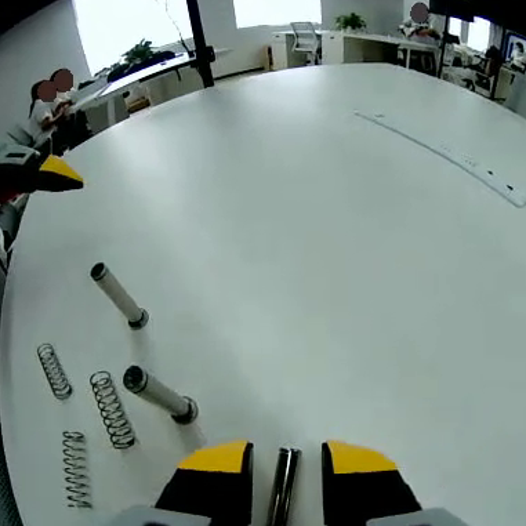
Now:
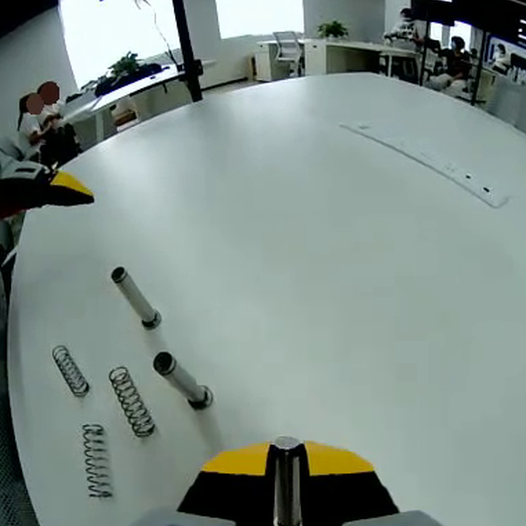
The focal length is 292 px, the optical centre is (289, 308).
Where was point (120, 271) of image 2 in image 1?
[100, 267]
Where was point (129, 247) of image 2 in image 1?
[122, 239]
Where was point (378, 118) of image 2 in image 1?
[396, 108]
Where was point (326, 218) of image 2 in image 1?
[336, 212]
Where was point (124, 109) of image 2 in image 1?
[138, 97]
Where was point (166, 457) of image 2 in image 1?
[146, 472]
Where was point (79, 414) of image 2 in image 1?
[61, 418]
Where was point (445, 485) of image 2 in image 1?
hidden
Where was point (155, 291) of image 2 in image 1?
[145, 288]
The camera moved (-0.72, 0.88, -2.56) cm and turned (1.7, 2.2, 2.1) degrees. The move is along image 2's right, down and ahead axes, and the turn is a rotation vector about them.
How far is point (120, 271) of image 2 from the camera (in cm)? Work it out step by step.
Match in image 1: (100, 267)
Lens distortion: too large to triangulate
Estimated depth ≈ 16.8 cm
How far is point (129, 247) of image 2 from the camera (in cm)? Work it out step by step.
Match in image 1: (122, 239)
Lens distortion: too large to triangulate
Estimated depth ≈ 27.1 cm
